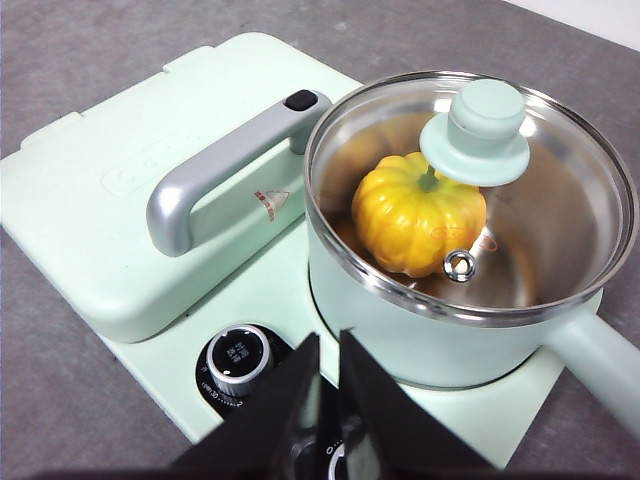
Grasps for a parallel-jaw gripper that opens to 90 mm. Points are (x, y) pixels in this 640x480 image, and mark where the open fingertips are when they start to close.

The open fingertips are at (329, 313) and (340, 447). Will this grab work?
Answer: No

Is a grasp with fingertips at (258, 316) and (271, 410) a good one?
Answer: No

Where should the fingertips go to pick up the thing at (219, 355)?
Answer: [[240, 436], [242, 305]]

